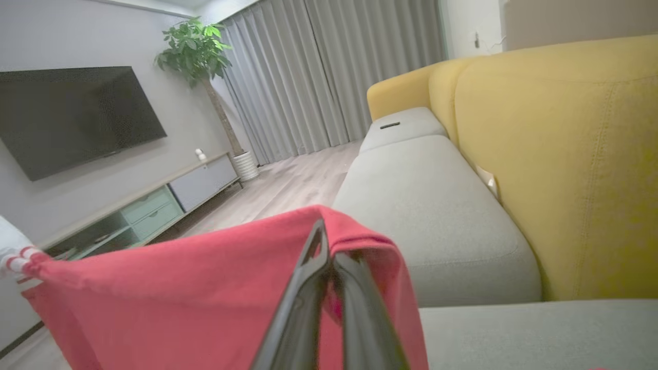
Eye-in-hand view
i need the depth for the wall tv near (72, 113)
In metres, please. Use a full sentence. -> Measured from the camera, the wall tv near (72, 113) is 1.87 m away.
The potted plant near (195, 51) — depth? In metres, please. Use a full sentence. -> Seen from the camera, the potted plant near (195, 51) lies at a depth of 2.83 m.
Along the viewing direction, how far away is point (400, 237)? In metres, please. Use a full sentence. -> As far as I can tell, point (400, 237) is 0.66 m from the camera.
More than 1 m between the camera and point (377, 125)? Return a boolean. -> True
